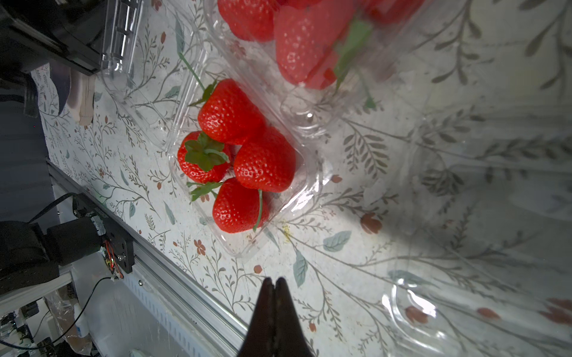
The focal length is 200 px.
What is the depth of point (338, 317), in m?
0.149
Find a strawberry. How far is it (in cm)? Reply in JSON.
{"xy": [265, 162], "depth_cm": 12.3}
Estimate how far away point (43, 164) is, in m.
0.496
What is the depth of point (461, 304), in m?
0.107
